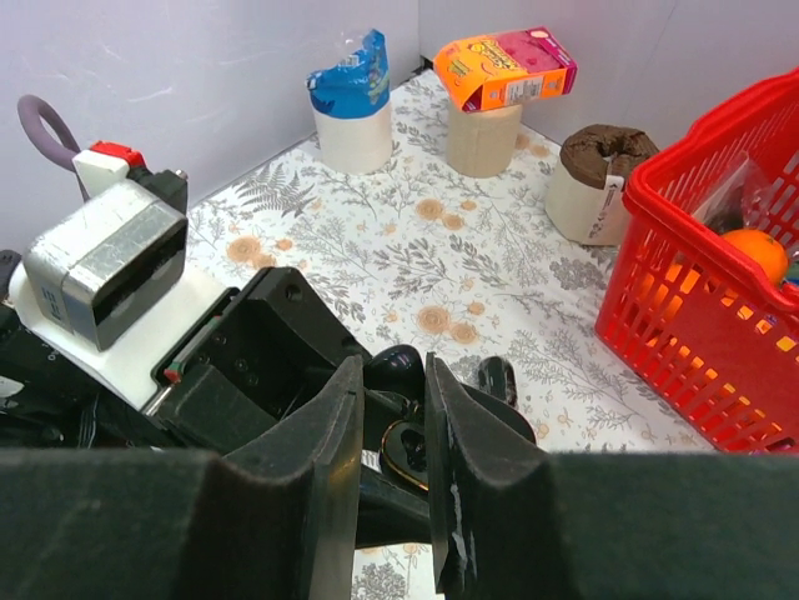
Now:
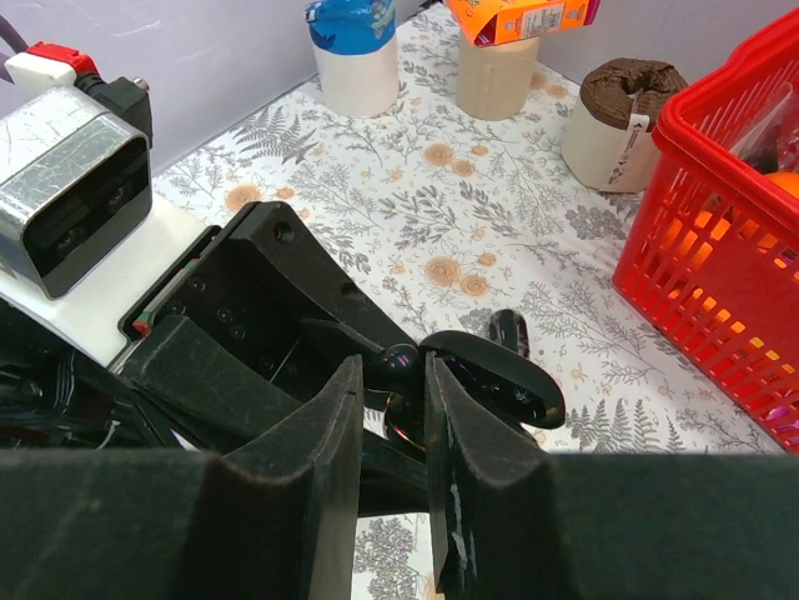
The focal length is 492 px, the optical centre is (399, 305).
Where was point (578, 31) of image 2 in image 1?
[557, 99]
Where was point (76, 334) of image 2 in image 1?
[115, 384]
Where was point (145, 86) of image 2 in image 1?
[185, 176]
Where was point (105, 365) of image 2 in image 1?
[138, 408]
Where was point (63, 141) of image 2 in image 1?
[125, 225]
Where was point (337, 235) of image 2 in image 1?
[333, 285]
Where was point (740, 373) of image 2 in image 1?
[717, 417]
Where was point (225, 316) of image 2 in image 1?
[241, 368]
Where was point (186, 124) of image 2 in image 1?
[191, 179]
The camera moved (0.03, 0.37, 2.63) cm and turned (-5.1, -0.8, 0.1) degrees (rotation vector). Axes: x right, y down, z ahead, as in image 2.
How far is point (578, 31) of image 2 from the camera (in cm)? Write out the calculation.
In image 1: (557, 99)
Lens distortion: small
Corrected for the turn = (557, 99) rotated by (5.1, 0.8, -0.1) degrees = (571, 44)
Shift in y = 44 - 31 = 13 px
Pixels from centre = 44 - 305 = -261 px
Depth = (focal length * move down - pixels from centre * move ahead) / shift = (492 * 0.37 - (-261) * 2.63) / 13 = (182.04 - (-686.43)) / 13 = 868.47 / 13 = 66.8 cm
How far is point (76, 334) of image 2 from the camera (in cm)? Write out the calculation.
In image 1: (115, 384)
Lens distortion: small
Corrected for the turn = (115, 384) rotated by (5.1, 0.8, -0.1) degrees = (127, 340)
Shift in x = 127 - 76 = 51 px
Pixels from centre = 127 - 399 = -272 px
Depth = (focal length * move right - pixels from centre * move ahead) / shift = (492 * 0.03 - (-272) * 2.63) / 51 = (14.76 - (-715.36)) / 51 = 730.12 / 51 = 14.3 cm
